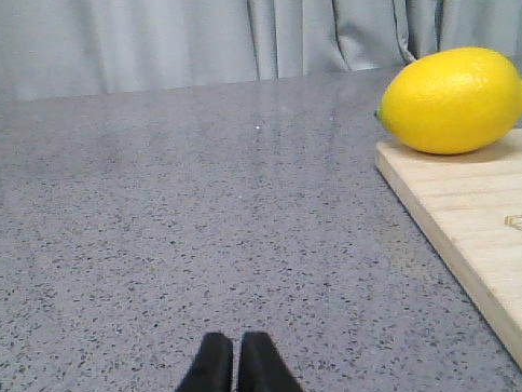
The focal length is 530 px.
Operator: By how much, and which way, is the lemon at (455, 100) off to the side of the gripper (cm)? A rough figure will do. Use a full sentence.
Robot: The off-center distance of the lemon at (455, 100) from the gripper centerline is 13 cm to the right.
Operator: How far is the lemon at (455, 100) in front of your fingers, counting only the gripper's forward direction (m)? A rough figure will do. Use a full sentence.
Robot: Depth-wise, along the approach, the lemon at (455, 100) lies in front of the fingers by 0.23 m.
